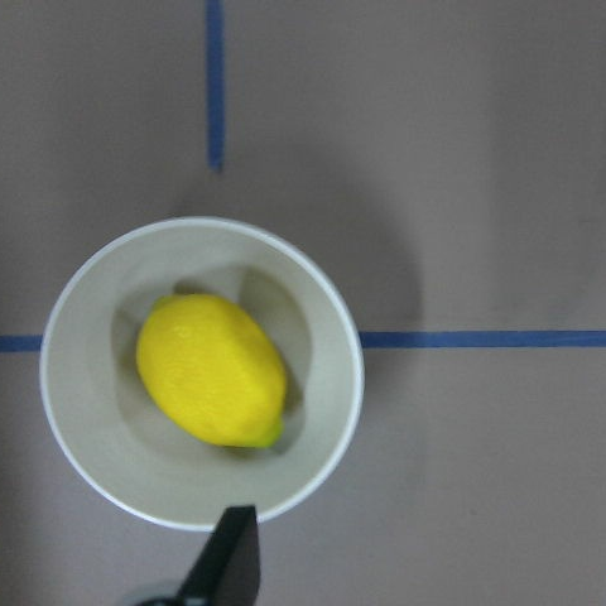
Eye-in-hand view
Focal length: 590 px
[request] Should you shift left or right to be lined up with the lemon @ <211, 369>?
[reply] Left
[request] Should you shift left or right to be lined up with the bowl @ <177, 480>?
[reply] Left
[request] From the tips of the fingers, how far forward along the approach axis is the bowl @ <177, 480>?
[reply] Roughly 0.145 meters
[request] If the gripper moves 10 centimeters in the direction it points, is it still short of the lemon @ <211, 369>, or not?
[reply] Yes
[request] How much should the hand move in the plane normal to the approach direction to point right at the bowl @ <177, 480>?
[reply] 0.124 meters to the left, 0.053 meters down
